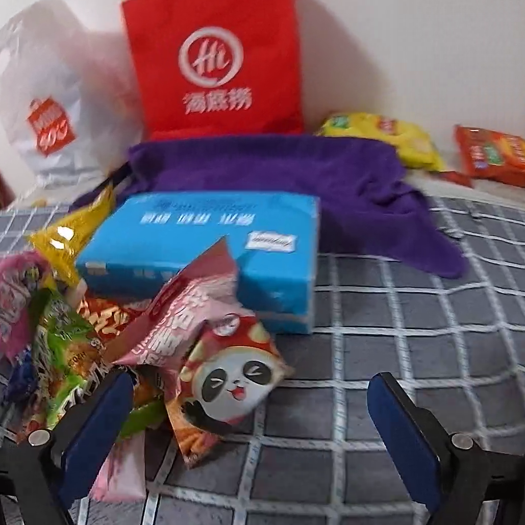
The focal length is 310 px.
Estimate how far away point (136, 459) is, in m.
0.124
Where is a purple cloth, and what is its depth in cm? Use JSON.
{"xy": [278, 167], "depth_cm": 37.4}
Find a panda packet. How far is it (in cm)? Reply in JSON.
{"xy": [216, 358], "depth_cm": 13.4}
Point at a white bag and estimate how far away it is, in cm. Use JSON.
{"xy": [66, 81], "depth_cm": 32.0}
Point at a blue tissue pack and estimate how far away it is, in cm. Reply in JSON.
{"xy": [148, 241], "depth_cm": 18.9}
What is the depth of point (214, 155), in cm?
40.4
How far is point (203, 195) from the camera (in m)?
0.220
